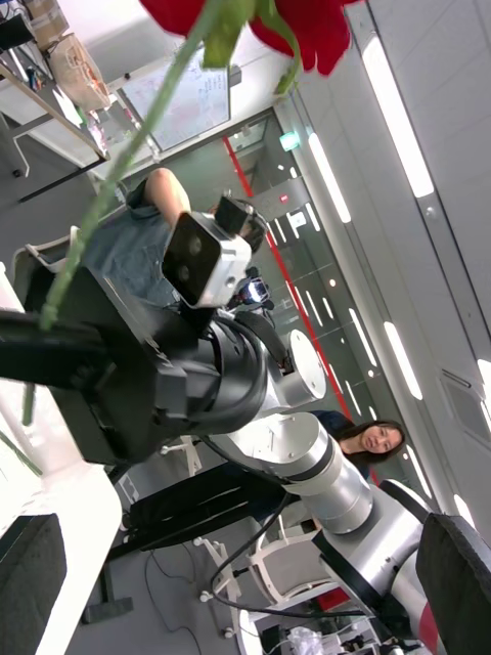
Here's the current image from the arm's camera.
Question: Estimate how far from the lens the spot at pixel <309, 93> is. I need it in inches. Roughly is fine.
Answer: 176

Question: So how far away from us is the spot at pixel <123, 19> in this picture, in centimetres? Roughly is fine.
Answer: 269

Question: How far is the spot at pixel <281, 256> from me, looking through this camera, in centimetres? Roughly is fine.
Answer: 586

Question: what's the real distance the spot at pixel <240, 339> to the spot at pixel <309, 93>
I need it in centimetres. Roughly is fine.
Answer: 499

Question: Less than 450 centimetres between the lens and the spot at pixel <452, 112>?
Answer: yes

